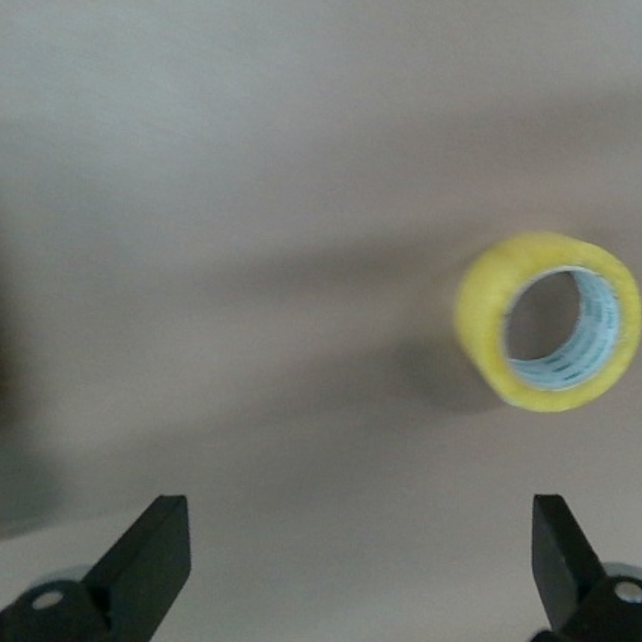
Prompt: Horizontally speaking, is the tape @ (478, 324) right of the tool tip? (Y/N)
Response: Y

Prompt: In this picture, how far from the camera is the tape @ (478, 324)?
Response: 358 millimeters

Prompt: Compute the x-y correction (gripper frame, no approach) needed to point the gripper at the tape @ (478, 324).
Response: right by 59 millimeters, then up by 23 millimeters

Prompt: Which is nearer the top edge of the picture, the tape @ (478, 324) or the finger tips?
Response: the tape @ (478, 324)

